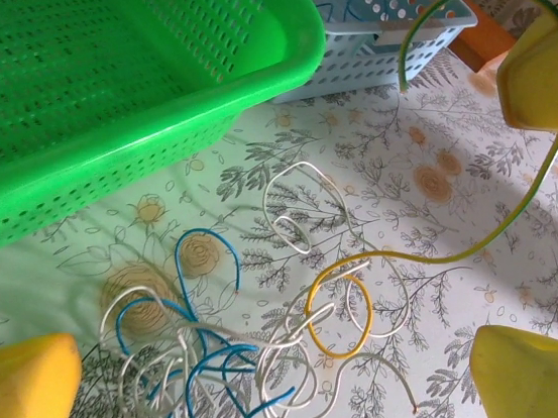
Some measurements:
How far away from the viewer does the point at (477, 117) sit? 43.5 cm
So which is further, the point at (279, 168) or the point at (507, 177)? the point at (507, 177)
The point at (154, 127) or the green basket near (92, 75), which one's closer? the point at (154, 127)
What's the depth of the point at (149, 389) in this frame? 18.6 cm
Estimate how far the point at (40, 223) lies from the green basket near (92, 75) in the physical scene. 12.4 cm
What depth would a depth sensor at the camera report for the point at (473, 271)? 30.9 cm
